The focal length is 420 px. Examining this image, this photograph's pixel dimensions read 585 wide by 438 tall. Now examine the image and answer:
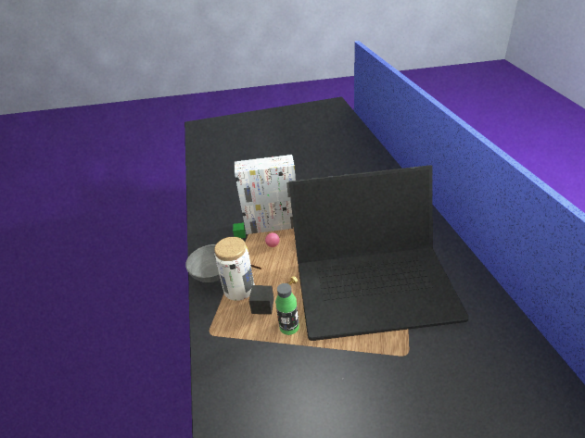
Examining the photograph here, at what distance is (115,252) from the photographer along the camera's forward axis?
2.265m

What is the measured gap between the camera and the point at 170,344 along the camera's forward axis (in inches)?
69.32

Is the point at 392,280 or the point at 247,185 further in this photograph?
the point at 247,185

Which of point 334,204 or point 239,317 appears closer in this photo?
point 239,317

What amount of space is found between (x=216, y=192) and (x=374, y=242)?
0.594 metres

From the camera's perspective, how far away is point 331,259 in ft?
3.631

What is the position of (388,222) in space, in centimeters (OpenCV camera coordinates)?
(24.8, 1.0, 108.5)

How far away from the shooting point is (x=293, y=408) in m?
0.808

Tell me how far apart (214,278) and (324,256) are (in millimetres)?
288

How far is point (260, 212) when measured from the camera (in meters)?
1.193

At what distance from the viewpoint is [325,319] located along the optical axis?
956 mm

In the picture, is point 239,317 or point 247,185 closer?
point 239,317

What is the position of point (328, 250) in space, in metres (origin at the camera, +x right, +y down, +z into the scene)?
(0.094, 0.082, 1.099)

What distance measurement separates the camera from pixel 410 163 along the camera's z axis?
5.046 feet

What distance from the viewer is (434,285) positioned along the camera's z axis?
1008 millimetres

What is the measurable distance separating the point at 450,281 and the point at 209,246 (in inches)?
24.50

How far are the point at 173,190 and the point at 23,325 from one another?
1.135m
